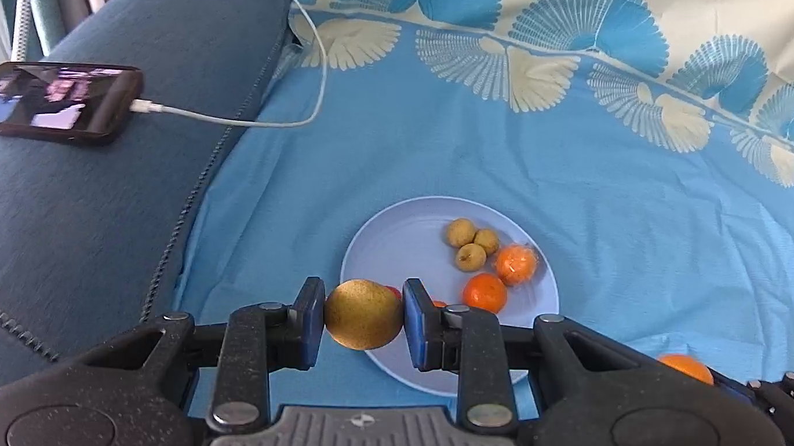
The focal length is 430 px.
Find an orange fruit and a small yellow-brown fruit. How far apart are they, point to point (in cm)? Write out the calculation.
Orange fruit: pixel (485, 292), depth ≈ 33.8 cm
Small yellow-brown fruit: pixel (363, 313), depth ≈ 13.1 cm
Difference across the image ≈ 11.1 cm
Depth difference = 33.8 - 13.1 = 20.7 cm
Straight-line distance = sqrt(difference across the image^2 + depth difference^2) = sqrt(11.1^2 + 20.7^2) = 23.5 cm
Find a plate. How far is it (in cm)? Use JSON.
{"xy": [401, 242], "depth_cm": 39.0}
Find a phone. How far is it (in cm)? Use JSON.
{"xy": [80, 103], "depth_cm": 25.4}
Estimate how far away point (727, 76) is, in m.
0.526
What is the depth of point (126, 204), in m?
0.269
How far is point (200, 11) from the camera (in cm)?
38.8
